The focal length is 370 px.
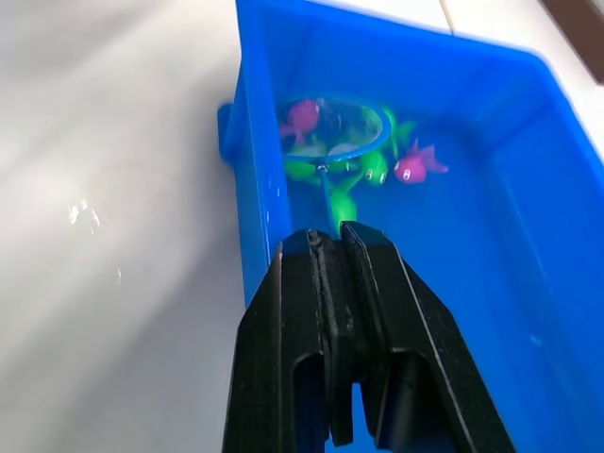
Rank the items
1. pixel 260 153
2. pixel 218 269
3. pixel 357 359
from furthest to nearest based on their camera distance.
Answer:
1. pixel 218 269
2. pixel 260 153
3. pixel 357 359

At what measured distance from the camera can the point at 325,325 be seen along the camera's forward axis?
0.061m

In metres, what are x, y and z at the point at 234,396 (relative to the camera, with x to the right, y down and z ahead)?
(-0.010, 0.026, 0.055)

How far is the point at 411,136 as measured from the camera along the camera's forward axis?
0.248 m

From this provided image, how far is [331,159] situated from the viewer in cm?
19.3

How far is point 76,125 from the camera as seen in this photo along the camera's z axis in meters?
0.192

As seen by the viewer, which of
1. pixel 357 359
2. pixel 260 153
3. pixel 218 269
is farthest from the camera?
pixel 218 269

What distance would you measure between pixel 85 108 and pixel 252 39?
0.356ft

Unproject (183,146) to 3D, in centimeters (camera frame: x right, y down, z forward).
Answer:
(-6.7, -4.3, 20.5)

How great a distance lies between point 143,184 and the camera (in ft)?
0.622

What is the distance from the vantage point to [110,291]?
16.3 cm

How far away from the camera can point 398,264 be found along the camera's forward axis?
0.069 m

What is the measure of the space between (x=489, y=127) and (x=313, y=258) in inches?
9.25

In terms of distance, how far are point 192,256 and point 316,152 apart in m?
0.084

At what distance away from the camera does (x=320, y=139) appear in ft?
0.669

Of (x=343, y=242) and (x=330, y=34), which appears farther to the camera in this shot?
(x=330, y=34)

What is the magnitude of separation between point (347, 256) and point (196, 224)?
5.11 inches

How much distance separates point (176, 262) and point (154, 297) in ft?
0.063

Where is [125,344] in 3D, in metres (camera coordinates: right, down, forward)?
(-0.075, 0.051, 0.155)

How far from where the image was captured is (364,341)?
2.37 inches

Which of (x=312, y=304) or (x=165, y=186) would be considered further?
(x=165, y=186)

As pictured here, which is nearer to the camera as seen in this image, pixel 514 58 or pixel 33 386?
pixel 33 386

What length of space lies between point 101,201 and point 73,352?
0.071 metres
